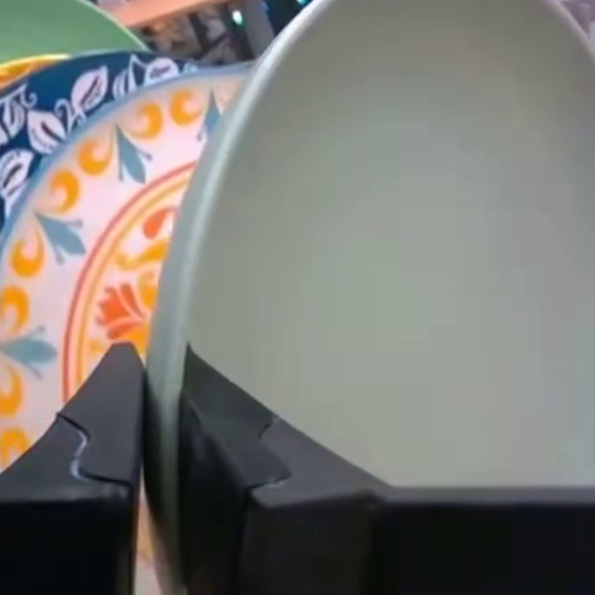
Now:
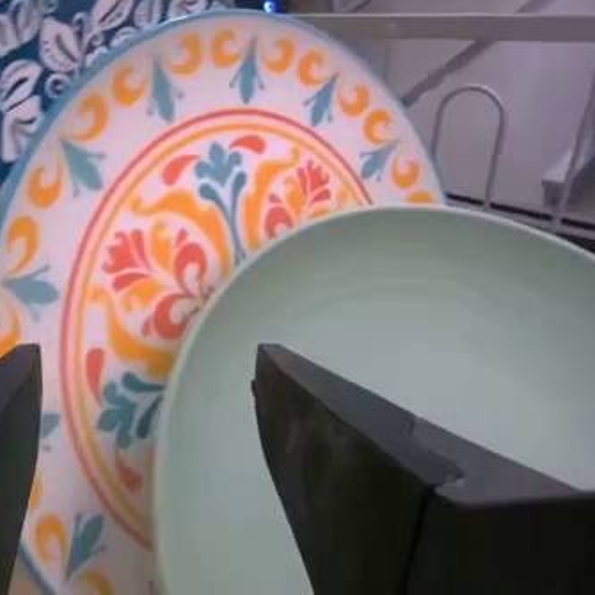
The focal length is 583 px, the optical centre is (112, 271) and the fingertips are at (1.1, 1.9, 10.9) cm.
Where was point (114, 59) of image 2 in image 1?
[78, 137]
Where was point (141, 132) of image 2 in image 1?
[115, 196]
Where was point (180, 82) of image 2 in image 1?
[146, 145]
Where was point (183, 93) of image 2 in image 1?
[151, 154]
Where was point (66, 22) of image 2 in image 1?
[49, 110]
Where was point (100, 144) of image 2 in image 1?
[76, 213]
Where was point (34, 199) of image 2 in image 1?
[19, 271]
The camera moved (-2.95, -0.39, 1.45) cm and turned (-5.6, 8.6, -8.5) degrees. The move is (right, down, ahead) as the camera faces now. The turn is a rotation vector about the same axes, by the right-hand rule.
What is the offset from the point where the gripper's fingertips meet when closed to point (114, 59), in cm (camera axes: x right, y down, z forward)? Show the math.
Same point in image 1: (78, 137)
Lens distortion: small
Without the rotation = (78, 137) rotated by (5.6, -8.6, 8.5) degrees = (12, 62)
Parallax in x = 12 - 114 = -102 px
Pixels from centre = 12 - 112 = -100 px
Depth = (focal length * move right - pixels from centre * move ahead) / parallax = (583 * (-2.95) - (-100) * 1.45) / (-102) = (-1719.85 - (-145)) / (-102) = -1574.85 / (-102) = 15.4 cm
Right of the camera = (x - centre x) * depth / focal length = (114 - 112) * 15.4 / 583 = 0.1 cm
Down from the camera = (y - centre y) * depth / focal length = (59 - 271) * 15.4 / 583 = -5.6 cm
From the fingertips = (right, down, depth) - fingertips = (0.1, -5.6, 15.4) - (1.1, 1.9, 10.9) = (-1.0, -7.5, 4.5) cm
Would the fingertips close on that exact spot? no
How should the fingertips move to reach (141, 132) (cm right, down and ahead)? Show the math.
Same point in image 1: (115, 196)
Lens distortion: small
Without the rotation = (115, 196) rotated by (5.6, -8.6, 8.5) degrees = (42, 131)
Parallax in x = 42 - 141 = -99 px
Pixels from centre = 42 - 112 = -70 px
Depth = (focal length * move right - pixels from centre * move ahead) / parallax = (583 * (-2.95) - (-70) * 1.45) / (-99) = (-1719.85 - (-101.5)) / (-99) = -1618.35 / (-99) = 16.3 cm
Right of the camera = (x - centre x) * depth / focal length = (141 - 112) * 16.3 / 583 = 0.8 cm
Down from the camera = (y - centre y) * depth / focal length = (132 - 271) * 16.3 / 583 = -3.9 cm
From the fingertips = (right, down, depth) - fingertips = (0.8, -3.9, 16.3) - (1.1, 1.9, 10.9) = (-0.3, -5.8, 5.4) cm
Would the fingertips close on that exact spot? no
